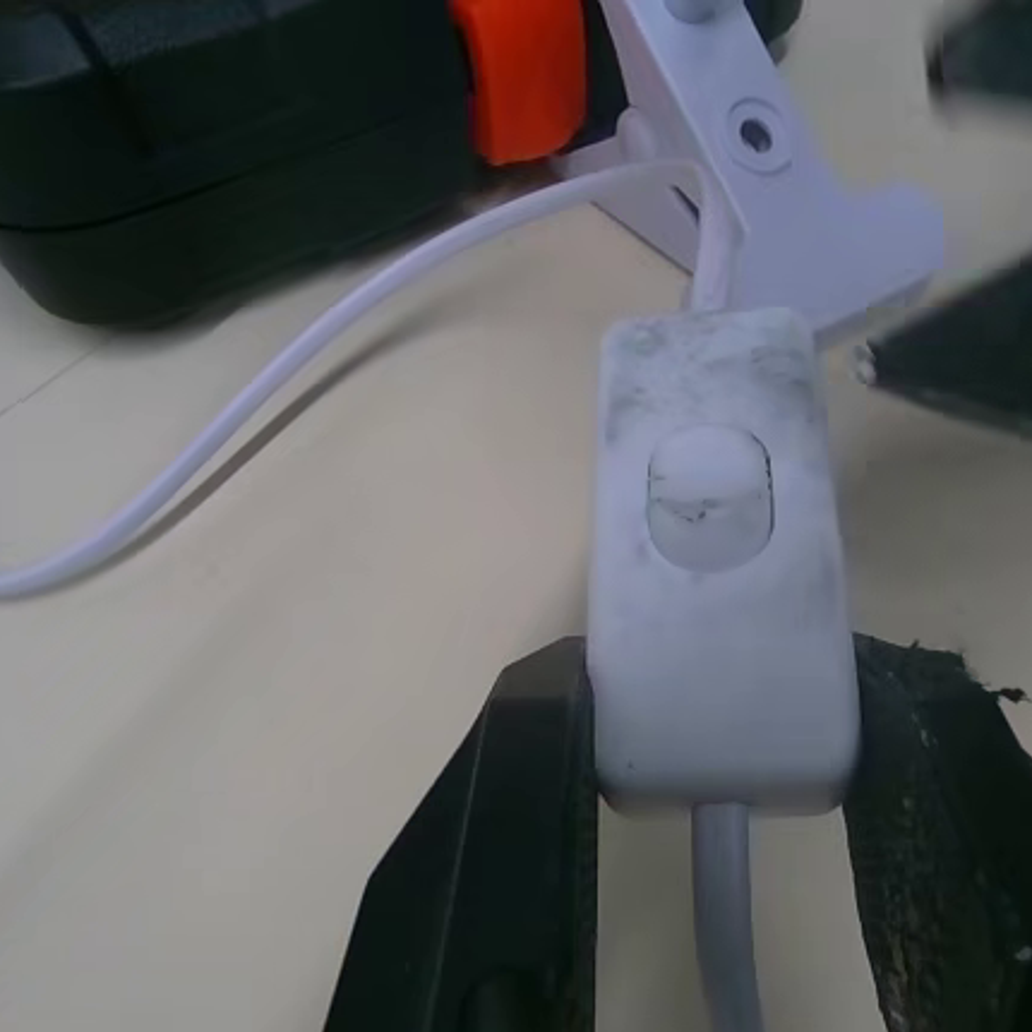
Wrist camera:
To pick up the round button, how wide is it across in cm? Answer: 1.1
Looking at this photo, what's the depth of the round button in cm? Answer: 8.8
